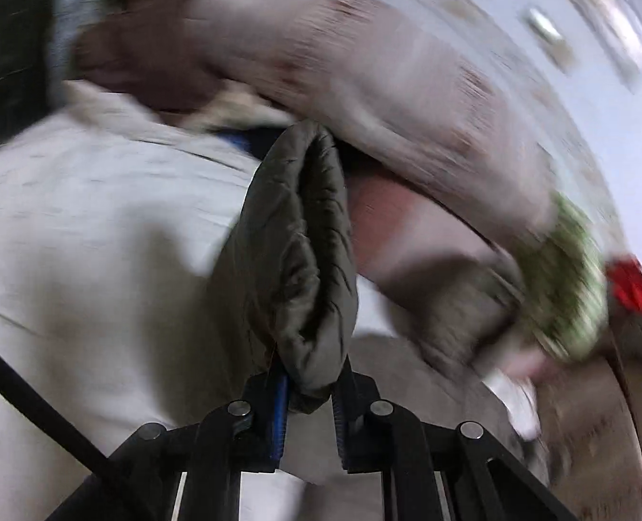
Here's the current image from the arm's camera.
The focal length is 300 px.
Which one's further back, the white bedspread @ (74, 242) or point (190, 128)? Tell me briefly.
Point (190, 128) lies farther out.
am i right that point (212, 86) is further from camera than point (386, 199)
No.
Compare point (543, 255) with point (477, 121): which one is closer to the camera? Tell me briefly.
It's point (477, 121).
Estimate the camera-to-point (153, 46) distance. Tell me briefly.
It's about 291 millimeters away.
